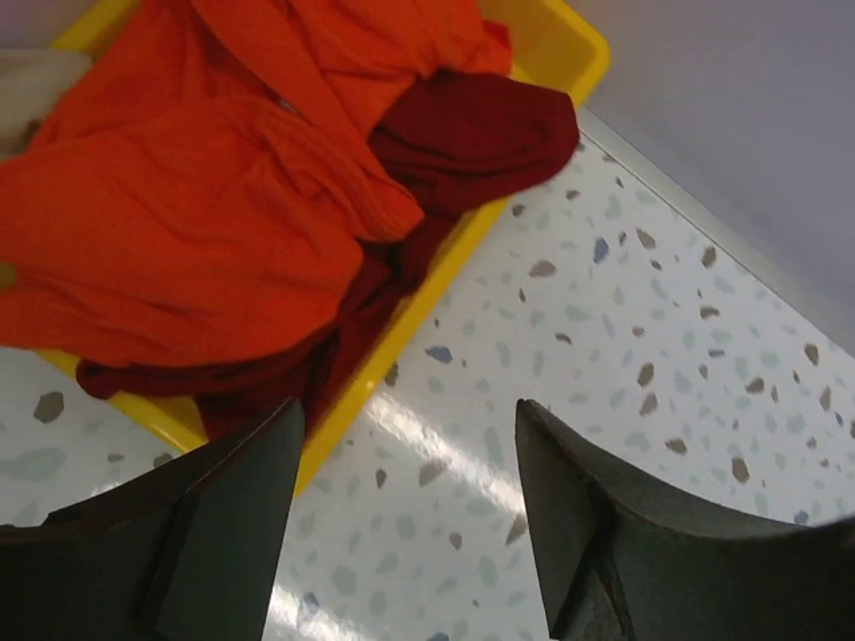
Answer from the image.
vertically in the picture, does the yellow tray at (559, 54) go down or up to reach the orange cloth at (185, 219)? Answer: down
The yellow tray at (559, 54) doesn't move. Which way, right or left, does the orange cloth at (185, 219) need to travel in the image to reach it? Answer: right
